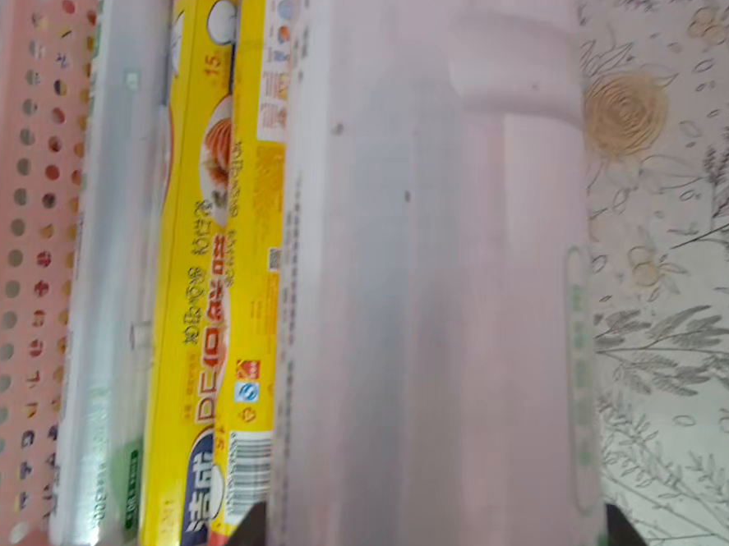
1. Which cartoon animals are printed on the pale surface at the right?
The pale surface is printed with flowers and leaves, not cartoon animals.
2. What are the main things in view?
Whitish rolls, yellow packaging, a pink basket, a patterned surface
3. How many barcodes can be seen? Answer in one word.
One
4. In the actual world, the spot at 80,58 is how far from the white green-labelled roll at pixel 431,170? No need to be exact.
~0.33 metres
